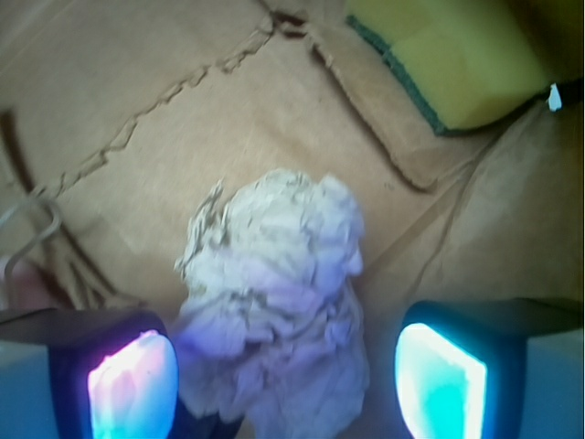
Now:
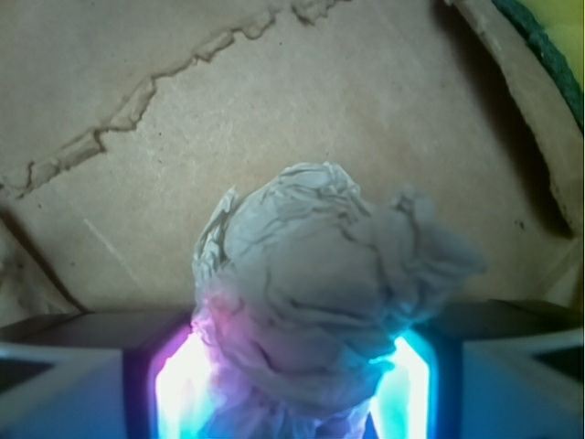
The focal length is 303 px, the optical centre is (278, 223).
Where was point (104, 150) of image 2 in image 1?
[107, 162]
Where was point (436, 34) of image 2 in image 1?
[314, 66]
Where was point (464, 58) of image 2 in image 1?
[335, 79]
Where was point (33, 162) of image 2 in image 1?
[64, 173]
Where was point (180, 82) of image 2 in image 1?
[151, 117]
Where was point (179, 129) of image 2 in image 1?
[152, 145]
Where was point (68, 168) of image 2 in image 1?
[85, 175]
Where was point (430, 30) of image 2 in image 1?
[309, 64]
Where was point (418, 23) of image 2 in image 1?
[301, 61]
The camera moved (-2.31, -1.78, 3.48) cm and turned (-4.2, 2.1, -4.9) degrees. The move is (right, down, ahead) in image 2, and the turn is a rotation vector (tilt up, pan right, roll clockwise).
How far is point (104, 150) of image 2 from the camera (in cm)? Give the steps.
In image 1: (107, 162)
Lens distortion: small
Without the rotation = (107, 162) rotated by (4.2, -2.1, 4.9) degrees = (96, 121)
Shift in y = 121 − 150 = -29 px
Pixels from centre = 121 − 223 = -102 px
Depth = (focal length × move down − pixels from centre × move ahead) ÷ shift = (303 × (-1.78) − (-102) × 3.48) ÷ (-29) = (-539.34 − (-354.96)) ÷ (-29) = -184.38 ÷ (-29) = 6.4 cm
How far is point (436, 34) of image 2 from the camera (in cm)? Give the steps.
In image 1: (314, 66)
Lens distortion: too large to triangulate
Depth ≈ 6.7 cm
